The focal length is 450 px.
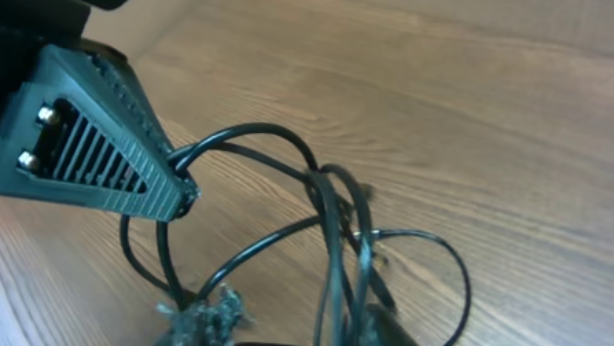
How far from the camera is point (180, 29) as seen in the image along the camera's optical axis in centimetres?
94.0

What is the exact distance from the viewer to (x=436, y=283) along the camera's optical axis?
470 millimetres

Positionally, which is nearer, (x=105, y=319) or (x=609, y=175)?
(x=609, y=175)

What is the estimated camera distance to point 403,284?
0.480 m

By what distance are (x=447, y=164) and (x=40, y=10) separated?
0.465 metres

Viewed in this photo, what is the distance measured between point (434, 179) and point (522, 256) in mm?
131

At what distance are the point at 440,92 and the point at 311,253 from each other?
28.6cm

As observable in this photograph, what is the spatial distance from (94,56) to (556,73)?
572mm

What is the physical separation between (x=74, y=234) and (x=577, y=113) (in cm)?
71.4

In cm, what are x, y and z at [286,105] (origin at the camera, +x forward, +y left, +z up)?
(69.9, 3.3, 10.7)

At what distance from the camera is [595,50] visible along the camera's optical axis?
57.9 cm

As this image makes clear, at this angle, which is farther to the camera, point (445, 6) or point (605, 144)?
point (445, 6)

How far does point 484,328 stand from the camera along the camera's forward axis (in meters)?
0.432

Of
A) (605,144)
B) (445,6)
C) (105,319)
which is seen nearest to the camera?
(605,144)

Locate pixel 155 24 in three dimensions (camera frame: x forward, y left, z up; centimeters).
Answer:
(94.1, 32.5, 32.1)

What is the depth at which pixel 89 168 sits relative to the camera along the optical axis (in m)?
0.184

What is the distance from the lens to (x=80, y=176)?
182mm

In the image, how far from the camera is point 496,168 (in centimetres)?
52.6

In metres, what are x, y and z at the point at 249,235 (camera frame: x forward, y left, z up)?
(0.576, 0.075, -0.080)

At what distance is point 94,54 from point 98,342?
47.2 cm

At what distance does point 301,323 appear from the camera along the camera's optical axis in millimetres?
488

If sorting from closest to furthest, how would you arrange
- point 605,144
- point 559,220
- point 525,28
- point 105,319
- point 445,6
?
point 559,220
point 605,144
point 105,319
point 525,28
point 445,6

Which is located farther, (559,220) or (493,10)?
(493,10)
